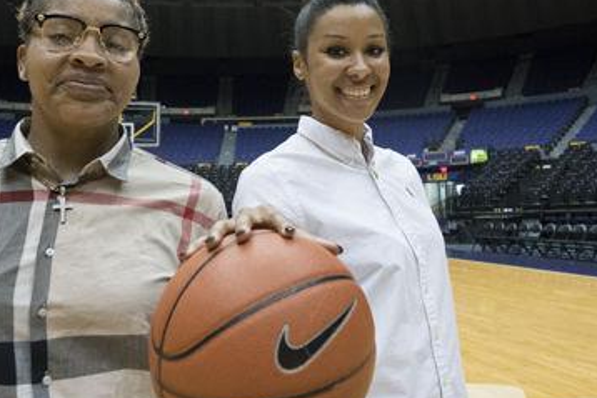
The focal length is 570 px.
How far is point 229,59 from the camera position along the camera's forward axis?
2244cm

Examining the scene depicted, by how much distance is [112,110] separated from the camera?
3.70ft

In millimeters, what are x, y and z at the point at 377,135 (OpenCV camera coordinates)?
(3026, -2450, 21538)

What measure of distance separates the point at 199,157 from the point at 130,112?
958cm

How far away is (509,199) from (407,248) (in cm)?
1445

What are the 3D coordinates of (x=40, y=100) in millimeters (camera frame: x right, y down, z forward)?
(-502, -194, 1109)

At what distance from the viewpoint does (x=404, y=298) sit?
46.8 inches

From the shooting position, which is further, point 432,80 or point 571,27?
point 432,80

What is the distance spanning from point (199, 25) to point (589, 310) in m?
17.6

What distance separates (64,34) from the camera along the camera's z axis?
3.56ft

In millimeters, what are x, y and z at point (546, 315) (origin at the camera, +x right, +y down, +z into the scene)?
(2669, 1241, 6215)

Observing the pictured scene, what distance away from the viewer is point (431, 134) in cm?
2113

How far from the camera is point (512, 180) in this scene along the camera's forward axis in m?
15.4

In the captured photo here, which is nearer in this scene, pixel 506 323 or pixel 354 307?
pixel 354 307

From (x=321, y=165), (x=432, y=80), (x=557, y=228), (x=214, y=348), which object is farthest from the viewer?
(x=432, y=80)

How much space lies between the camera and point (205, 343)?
1.00 metres

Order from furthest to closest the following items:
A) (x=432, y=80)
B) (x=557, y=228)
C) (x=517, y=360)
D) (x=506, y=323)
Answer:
(x=432, y=80), (x=557, y=228), (x=506, y=323), (x=517, y=360)

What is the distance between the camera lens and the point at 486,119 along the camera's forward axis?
20.5 metres

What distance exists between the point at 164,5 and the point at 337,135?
20.2 m

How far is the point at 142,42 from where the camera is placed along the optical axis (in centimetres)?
124

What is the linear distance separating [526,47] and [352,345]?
22122 mm

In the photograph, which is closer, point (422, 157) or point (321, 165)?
point (321, 165)

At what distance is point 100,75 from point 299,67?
51cm
